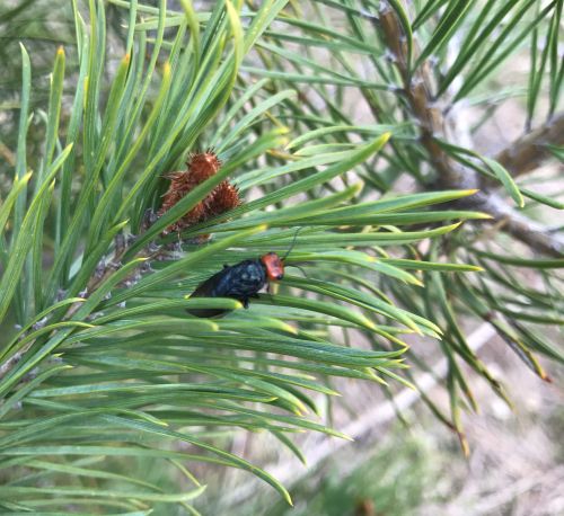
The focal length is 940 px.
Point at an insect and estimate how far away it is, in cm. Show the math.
Position in the image: (240, 281)
Edges: (186, 310), (297, 236)
Size in pixels = √((297 − 186)² + (310 − 236)²) = 133 px
True size ≈ 1.6 cm
Depth = focal length × true size / size in pixels = 940 × 1.6 / 133 = 11.3 cm
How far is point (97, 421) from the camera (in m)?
0.123
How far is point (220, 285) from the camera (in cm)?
11.0
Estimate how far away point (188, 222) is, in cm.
11.7
